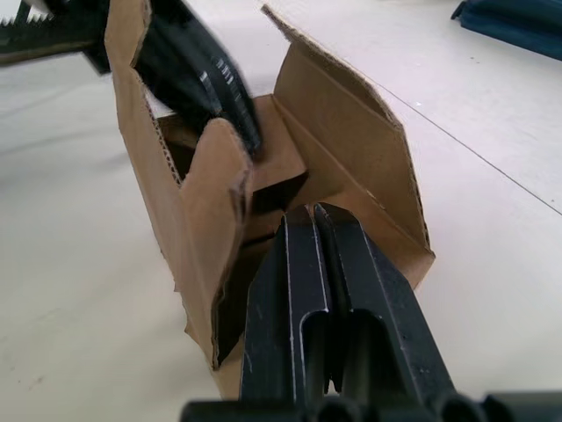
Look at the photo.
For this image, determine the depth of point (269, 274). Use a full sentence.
Point (269, 274) sits 0.067 m from the camera.
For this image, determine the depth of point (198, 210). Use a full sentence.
Point (198, 210) sits 0.073 m from the camera.
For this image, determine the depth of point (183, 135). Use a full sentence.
Point (183, 135) sits 0.135 m from the camera.
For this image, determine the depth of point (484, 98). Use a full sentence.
Point (484, 98) sits 0.300 m from the camera.
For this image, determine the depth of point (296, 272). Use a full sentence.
Point (296, 272) sits 0.064 m from the camera.
